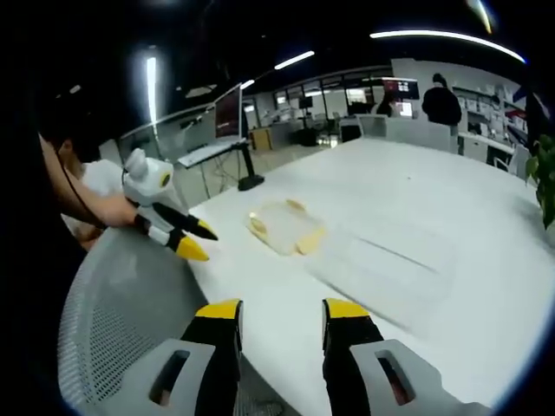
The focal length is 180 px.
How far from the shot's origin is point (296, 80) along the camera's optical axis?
175.35 inches

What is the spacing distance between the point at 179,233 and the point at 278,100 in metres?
5.817

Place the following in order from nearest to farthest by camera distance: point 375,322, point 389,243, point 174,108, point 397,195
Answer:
point 375,322 < point 389,243 < point 397,195 < point 174,108

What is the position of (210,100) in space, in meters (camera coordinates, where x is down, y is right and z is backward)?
(-3.400, -2.109, -4.438)

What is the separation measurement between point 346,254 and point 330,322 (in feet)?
0.702

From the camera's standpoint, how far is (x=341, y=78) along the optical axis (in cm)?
407.4

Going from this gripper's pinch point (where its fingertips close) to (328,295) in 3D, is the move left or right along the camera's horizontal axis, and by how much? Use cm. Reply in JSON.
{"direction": "right", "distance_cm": 5.1}

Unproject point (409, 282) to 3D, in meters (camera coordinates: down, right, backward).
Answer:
(0.095, 0.179, -0.196)

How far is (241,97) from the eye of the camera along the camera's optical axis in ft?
1.986

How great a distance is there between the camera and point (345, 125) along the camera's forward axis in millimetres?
4018

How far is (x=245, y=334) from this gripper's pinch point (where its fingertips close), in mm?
124

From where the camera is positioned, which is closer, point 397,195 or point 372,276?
point 372,276

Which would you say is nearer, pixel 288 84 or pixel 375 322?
pixel 375 322

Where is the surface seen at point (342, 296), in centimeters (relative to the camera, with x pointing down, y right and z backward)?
(10.8, 7.9, -21.2)

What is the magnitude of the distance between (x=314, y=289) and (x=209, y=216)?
370 millimetres

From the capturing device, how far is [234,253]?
1.084ft

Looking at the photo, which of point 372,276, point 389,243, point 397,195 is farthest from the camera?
point 397,195

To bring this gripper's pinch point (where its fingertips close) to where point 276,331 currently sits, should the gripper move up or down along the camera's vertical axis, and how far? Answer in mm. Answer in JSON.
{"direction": "down", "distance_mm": 86}

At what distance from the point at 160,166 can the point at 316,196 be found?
14.32 inches

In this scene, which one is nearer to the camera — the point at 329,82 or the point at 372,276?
the point at 372,276

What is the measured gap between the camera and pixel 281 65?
12.211 feet

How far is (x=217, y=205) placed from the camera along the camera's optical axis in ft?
1.779

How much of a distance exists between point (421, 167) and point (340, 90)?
5.243 meters

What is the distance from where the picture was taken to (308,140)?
4.761 meters

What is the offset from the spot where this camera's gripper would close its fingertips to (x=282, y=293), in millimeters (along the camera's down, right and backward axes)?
(55, -9, -109)

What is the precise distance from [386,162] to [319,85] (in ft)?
17.253

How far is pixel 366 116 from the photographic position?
103.1cm
